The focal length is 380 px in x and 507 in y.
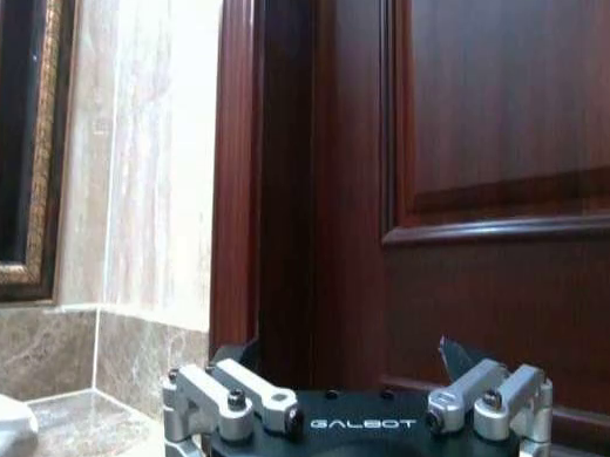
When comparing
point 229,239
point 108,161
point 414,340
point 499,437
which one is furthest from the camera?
point 108,161

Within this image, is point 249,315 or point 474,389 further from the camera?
point 249,315

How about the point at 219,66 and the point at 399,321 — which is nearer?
the point at 399,321

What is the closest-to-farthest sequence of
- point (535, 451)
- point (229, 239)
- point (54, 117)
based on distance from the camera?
point (535, 451) < point (229, 239) < point (54, 117)

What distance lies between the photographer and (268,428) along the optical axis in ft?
0.414

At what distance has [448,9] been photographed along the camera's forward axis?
42.6cm

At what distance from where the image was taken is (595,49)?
328mm

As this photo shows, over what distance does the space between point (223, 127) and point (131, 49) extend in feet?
1.302

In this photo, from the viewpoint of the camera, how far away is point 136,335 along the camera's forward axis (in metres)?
0.629

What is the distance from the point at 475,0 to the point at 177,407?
0.423 meters

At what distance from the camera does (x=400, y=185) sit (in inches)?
17.80

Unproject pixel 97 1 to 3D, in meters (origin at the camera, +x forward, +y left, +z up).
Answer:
(0.772, 0.407, 0.336)

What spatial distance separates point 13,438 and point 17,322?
245 mm

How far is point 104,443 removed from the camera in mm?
504

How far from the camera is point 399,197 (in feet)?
1.486

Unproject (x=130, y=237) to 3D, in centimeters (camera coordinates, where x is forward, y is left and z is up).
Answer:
(70.4, 31.1, -1.2)

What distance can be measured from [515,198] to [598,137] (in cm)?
7.9

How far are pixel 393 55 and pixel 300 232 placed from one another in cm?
21.1

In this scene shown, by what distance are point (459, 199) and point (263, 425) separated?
1.107 ft

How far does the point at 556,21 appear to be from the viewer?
35.1 centimetres

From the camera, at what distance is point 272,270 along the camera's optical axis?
1.612ft

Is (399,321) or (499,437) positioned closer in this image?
(499,437)

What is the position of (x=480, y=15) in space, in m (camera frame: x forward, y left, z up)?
(0.402, -0.192, 0.175)
